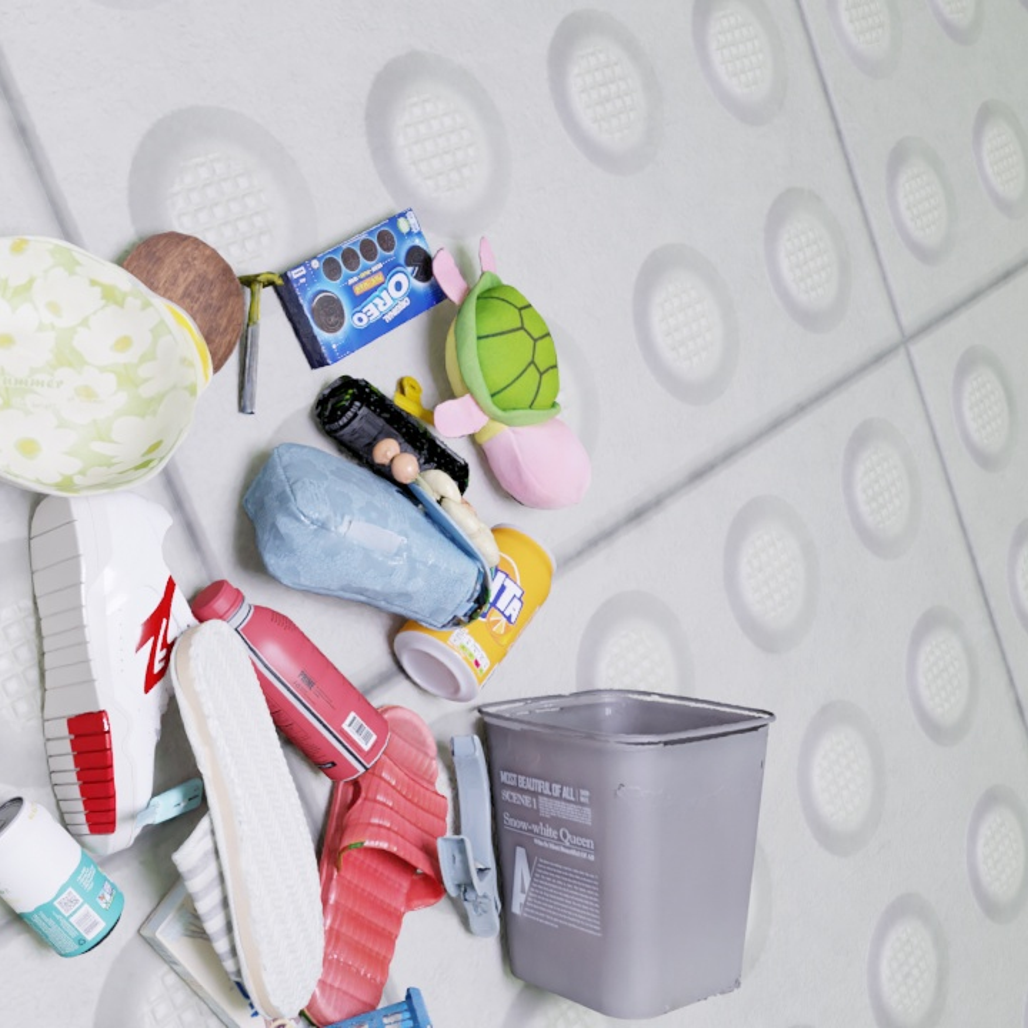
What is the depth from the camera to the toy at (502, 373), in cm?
109.6
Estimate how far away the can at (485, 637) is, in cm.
106.1
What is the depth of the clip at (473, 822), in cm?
104.4
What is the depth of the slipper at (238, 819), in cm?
88.0
